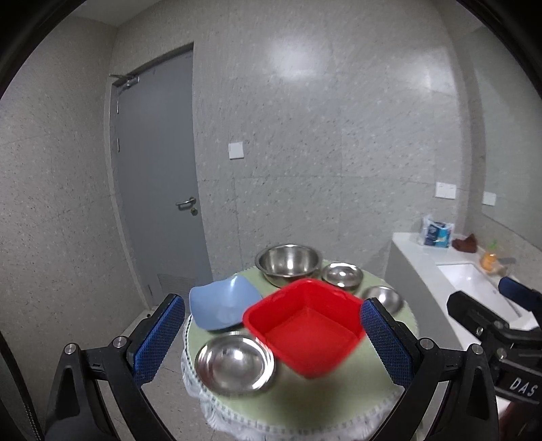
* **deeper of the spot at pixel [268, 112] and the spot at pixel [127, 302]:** the spot at pixel [127, 302]
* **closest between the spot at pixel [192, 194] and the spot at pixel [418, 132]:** the spot at pixel [418, 132]
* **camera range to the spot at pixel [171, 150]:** 1.31 meters
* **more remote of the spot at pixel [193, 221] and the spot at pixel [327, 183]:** the spot at pixel [193, 221]
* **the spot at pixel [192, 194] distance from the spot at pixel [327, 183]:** 0.90 meters
